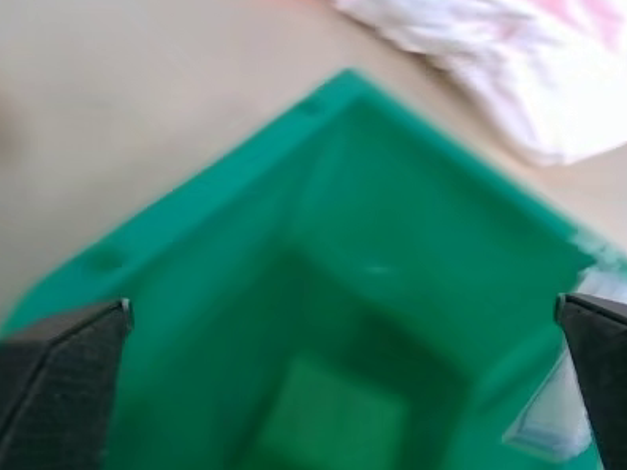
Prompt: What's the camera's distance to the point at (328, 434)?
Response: 19.2cm from the camera.

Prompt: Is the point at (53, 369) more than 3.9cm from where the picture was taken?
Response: yes

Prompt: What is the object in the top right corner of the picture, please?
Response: It looks like a crumpled piece of white and pink cloth.

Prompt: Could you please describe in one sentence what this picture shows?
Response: A blurry close-up shows a green, open container on a pale surface, with a crumpled white and pink cloth-like item behind it and dark gripper fingers at the left and right edges.

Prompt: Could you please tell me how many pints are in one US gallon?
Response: Eight pints

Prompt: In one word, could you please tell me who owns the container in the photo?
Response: Unknown

